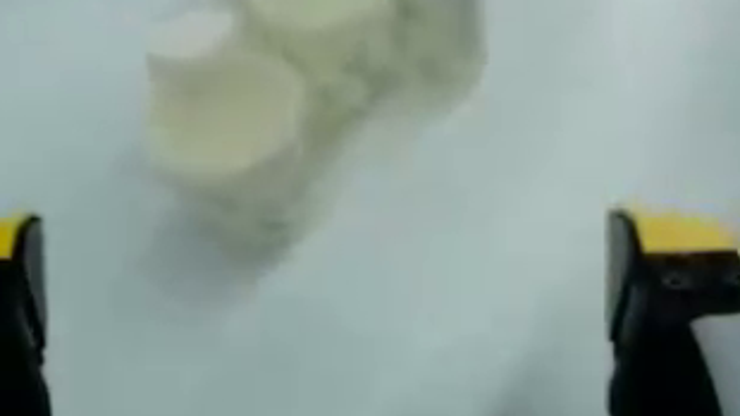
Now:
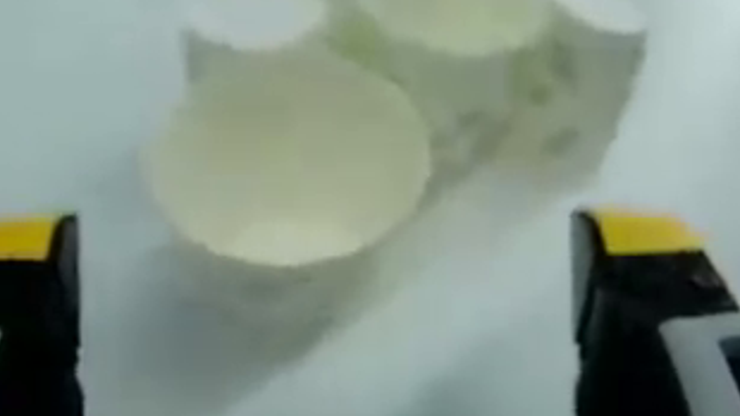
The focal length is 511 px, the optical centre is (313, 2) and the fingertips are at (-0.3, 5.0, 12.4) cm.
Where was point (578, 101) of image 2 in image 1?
[431, 38]
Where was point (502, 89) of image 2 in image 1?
[371, 43]
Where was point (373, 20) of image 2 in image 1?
[265, 19]
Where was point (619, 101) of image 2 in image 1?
[471, 30]
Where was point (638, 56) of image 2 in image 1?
out of view
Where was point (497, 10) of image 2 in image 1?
out of view
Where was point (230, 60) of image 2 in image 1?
[178, 68]
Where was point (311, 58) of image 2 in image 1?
[226, 57]
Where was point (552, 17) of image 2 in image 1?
out of view
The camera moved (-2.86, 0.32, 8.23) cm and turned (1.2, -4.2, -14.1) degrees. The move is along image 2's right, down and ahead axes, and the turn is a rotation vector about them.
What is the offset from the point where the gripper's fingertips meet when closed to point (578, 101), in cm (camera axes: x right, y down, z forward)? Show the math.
Match in image 1: (431, 38)
Lens distortion: too large to triangulate
Depth ≈ 18.5 cm
Right of the camera ≈ 10.8 cm
Down from the camera ≈ 4.0 cm
Offset = (right, down, depth) - fingertips = (10.8, 4.0, 18.5) - (-0.3, 5.0, 12.4) = (11.1, -1.0, 6.1) cm
If I closed now, would that point be between the fingertips? no
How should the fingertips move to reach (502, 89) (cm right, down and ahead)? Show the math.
Match in image 1: (371, 43)
Lens distortion: too large to triangulate
Depth ≈ 18.4 cm
Right of the camera ≈ 7.2 cm
Down from the camera ≈ 3.3 cm
Offset = (right, down, depth) - fingertips = (7.2, 3.3, 18.4) - (-0.3, 5.0, 12.4) = (7.5, -1.7, 6.0) cm
If I closed now, would that point be between the fingertips? no
